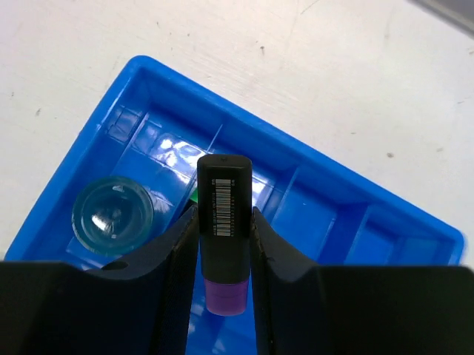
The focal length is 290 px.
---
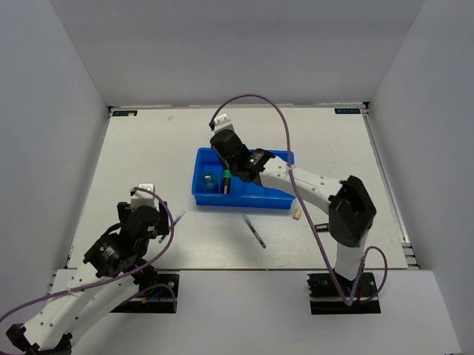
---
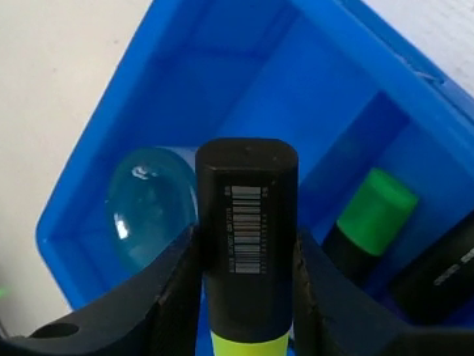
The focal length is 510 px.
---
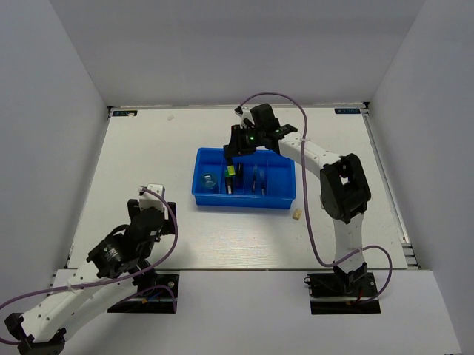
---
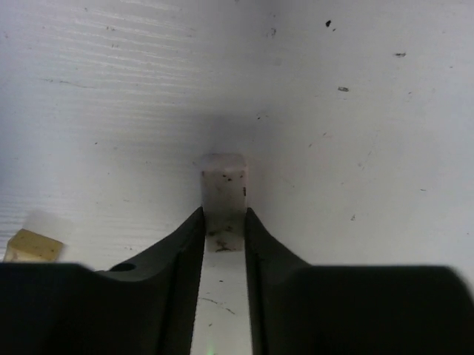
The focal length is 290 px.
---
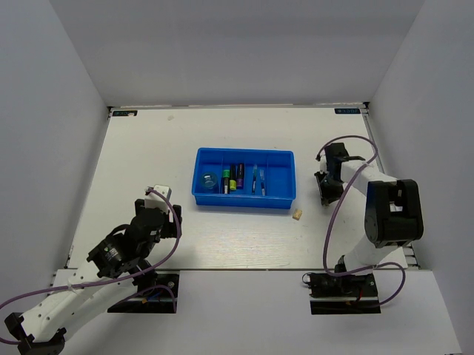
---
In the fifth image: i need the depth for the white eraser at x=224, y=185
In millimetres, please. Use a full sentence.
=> In camera coordinates, the white eraser at x=224, y=185 has a depth of 124 mm.
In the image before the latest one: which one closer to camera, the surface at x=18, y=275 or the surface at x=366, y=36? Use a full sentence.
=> In the comparison between the surface at x=18, y=275 and the surface at x=366, y=36, the closer to the camera is the surface at x=18, y=275.
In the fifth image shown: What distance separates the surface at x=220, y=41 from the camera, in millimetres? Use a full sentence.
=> The camera depth at the surface at x=220, y=41 is 100 mm.
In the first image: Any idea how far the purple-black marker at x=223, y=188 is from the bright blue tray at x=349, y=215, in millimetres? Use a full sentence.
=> As the crow flies, the purple-black marker at x=223, y=188 to the bright blue tray at x=349, y=215 is 221 mm.
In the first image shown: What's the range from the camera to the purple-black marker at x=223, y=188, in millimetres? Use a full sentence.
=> From where the picture was taken, the purple-black marker at x=223, y=188 is about 132 mm away.
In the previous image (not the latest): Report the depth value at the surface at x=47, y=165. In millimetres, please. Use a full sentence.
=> The picture puts the surface at x=47, y=165 at a depth of 130 mm.
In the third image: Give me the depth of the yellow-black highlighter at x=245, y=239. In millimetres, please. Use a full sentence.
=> By my estimate, the yellow-black highlighter at x=245, y=239 is 133 mm from the camera.
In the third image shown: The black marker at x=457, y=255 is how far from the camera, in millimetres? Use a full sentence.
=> The black marker at x=457, y=255 sits 209 mm from the camera.
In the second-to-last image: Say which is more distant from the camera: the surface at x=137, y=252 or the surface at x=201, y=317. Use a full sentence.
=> Between the surface at x=137, y=252 and the surface at x=201, y=317, the object deeper in the scene is the surface at x=201, y=317.
